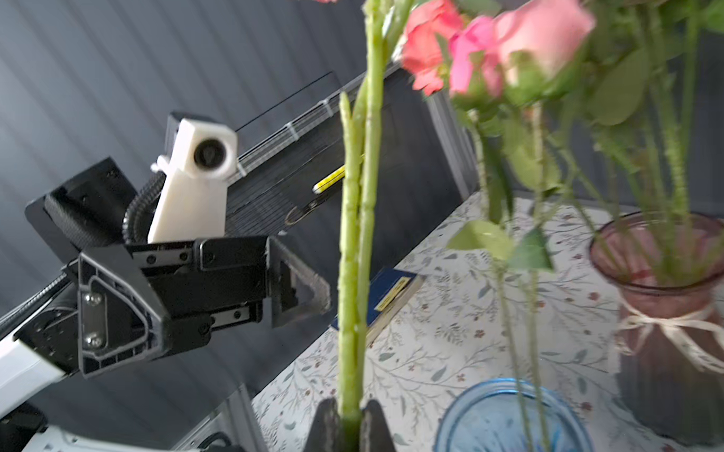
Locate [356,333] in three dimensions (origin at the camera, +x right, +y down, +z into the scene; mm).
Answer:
(-2, 24, 87)

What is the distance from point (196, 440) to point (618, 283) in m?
0.76

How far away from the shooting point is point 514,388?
10.71 inches

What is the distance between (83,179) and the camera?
0.824 feet

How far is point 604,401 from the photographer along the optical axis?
44.1cm

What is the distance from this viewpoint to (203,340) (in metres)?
0.24

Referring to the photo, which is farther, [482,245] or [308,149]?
[308,149]

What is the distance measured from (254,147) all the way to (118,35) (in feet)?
0.87

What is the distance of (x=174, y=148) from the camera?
0.722ft

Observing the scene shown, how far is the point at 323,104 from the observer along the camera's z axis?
2.375 ft

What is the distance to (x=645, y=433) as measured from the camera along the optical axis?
400 mm

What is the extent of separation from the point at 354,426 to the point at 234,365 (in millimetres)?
771

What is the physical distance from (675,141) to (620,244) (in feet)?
0.30

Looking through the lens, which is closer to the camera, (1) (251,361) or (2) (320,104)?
(2) (320,104)

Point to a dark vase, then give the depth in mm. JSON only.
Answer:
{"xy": [675, 337], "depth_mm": 306}

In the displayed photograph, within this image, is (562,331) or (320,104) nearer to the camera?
(562,331)

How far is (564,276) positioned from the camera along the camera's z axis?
0.61 metres

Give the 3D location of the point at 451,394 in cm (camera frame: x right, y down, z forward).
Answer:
(13.2, 23.3, 53.9)
